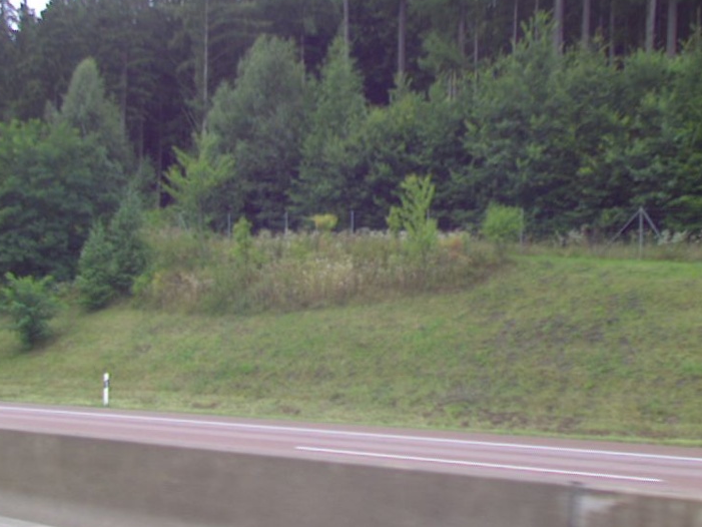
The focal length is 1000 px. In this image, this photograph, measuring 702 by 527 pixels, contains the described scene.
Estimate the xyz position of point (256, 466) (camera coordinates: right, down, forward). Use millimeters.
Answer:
(-1269, 2635, 13189)

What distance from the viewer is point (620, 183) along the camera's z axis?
4107 cm

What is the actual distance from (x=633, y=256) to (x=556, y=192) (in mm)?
6303

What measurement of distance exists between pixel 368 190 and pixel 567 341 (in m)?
21.1

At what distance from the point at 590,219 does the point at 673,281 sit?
35.2 feet

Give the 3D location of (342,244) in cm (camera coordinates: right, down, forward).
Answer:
(-39, -77, 4428)

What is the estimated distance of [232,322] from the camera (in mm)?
41311

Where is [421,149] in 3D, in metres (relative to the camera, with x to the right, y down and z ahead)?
(3.35, -5.35, 49.32)

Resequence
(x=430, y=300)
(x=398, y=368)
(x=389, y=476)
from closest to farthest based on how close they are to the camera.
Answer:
(x=389, y=476) → (x=398, y=368) → (x=430, y=300)

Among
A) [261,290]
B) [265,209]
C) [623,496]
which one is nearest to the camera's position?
[623,496]

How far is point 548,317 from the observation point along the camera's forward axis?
32.1 metres

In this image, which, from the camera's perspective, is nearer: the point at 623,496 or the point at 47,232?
the point at 623,496

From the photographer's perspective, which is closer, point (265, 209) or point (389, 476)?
point (389, 476)

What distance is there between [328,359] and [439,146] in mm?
16780

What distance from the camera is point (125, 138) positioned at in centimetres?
7468

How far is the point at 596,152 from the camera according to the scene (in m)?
43.4

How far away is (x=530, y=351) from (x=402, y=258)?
37.3 ft

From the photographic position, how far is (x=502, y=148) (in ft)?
148

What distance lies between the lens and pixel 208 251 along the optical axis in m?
49.6

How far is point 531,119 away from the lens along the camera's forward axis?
43757mm

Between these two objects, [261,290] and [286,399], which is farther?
[261,290]

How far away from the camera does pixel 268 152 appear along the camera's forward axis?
188 ft

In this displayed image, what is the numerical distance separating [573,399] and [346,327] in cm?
1186
